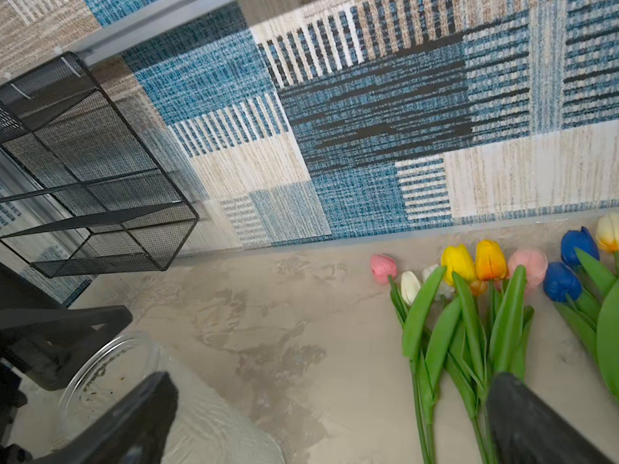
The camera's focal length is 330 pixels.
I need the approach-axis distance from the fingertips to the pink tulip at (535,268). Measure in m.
~0.206 m
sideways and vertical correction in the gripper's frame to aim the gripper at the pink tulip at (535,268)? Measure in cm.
right by 20.9 cm, down by 11.1 cm
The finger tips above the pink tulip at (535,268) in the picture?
no
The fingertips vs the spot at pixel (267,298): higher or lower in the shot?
lower
